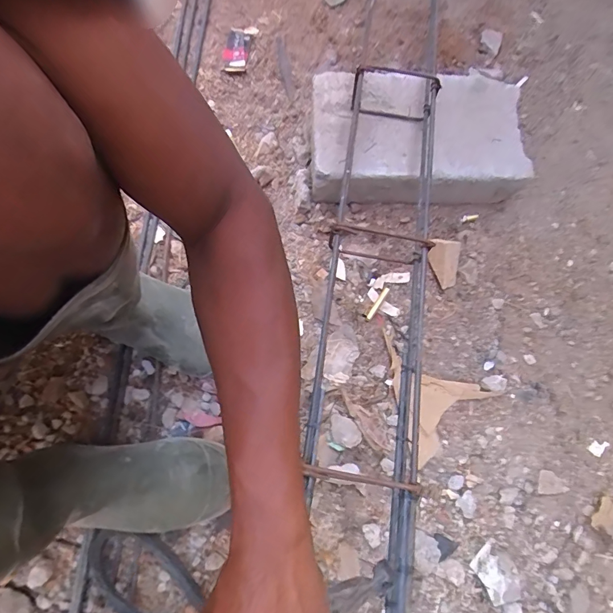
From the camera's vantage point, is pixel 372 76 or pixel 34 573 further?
pixel 372 76

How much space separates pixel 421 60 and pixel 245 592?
0.764m

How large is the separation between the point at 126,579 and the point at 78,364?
0.911 feet

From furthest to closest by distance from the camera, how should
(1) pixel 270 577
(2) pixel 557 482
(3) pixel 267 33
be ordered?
(3) pixel 267 33 → (2) pixel 557 482 → (1) pixel 270 577

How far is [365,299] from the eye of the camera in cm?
58.7

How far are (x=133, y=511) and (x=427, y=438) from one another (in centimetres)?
36.3

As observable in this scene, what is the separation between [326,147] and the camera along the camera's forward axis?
57.9 centimetres

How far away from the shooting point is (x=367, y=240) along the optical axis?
61.2cm

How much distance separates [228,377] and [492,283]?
0.464 metres

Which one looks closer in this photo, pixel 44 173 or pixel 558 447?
pixel 44 173

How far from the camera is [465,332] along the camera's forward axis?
0.571m

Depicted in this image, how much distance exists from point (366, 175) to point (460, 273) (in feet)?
0.666

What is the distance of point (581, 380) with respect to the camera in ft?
1.779

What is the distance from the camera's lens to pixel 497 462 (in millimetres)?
512

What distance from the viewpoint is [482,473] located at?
50.7 centimetres

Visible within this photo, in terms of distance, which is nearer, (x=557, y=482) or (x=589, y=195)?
(x=557, y=482)

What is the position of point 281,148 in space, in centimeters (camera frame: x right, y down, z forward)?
(-4.2, -26.7, 66.5)

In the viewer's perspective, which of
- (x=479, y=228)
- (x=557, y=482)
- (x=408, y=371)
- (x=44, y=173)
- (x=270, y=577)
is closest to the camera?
(x=44, y=173)

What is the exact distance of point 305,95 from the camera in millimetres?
698

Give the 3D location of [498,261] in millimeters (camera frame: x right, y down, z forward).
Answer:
(294, -69, 602)

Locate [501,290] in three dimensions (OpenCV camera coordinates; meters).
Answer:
(0.289, -0.023, 0.584)

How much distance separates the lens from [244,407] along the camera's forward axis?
10.93 inches

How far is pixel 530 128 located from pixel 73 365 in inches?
31.92
